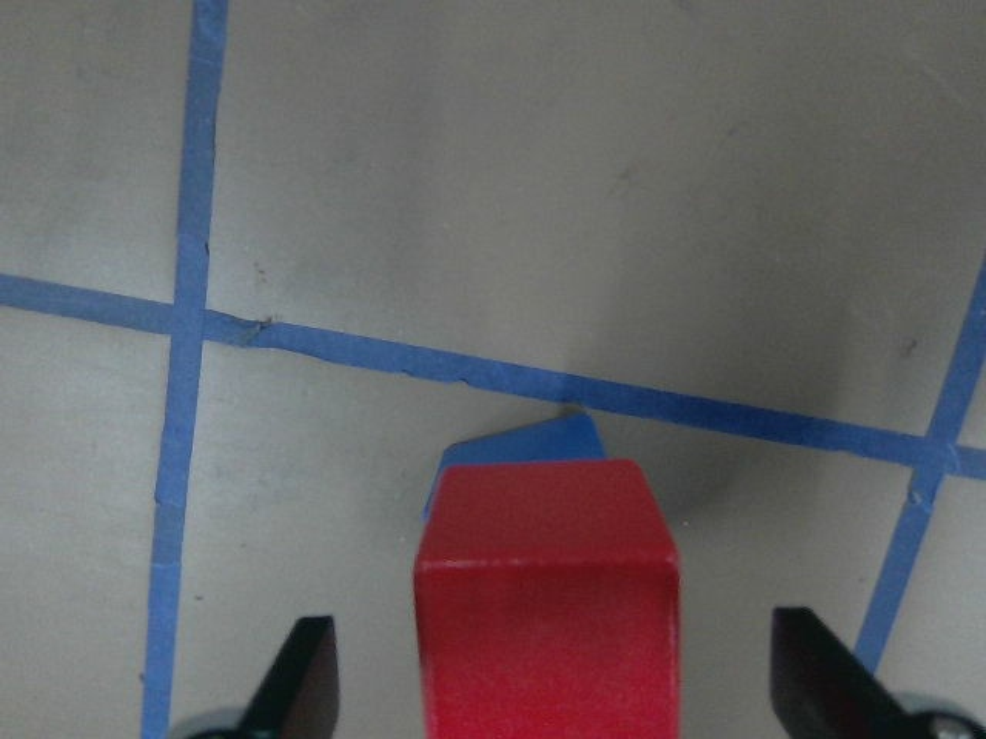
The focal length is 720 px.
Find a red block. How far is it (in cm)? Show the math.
Pixel: (546, 568)
Endpoints: (416, 599), (677, 599)
Apparent span = 677 - 416 = 261 px
True span ~ 4.7 cm
Distance from the camera = focal length * true span / apparent span = 720 * 4.7 / 261 = 13.0 cm
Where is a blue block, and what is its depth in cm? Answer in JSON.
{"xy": [570, 438], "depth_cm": 20.5}
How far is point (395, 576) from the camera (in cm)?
23.9
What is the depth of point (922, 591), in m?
0.23
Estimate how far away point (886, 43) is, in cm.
19.7
